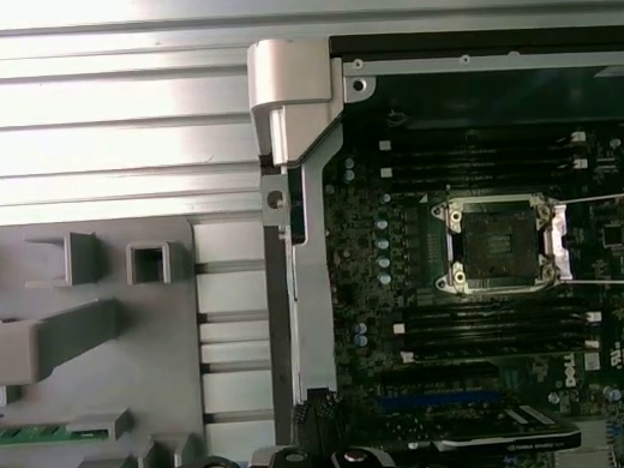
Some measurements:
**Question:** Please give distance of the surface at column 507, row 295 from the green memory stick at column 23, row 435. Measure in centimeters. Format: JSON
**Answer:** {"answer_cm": 38.1}

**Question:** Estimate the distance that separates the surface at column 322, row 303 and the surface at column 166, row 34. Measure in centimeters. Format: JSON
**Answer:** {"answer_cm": 28.4}

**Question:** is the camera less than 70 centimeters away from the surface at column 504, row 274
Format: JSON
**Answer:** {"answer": true}

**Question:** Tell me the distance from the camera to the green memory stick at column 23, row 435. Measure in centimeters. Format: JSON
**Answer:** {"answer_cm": 34.0}

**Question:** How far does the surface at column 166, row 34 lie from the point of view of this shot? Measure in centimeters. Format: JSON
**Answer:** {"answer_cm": 38.0}

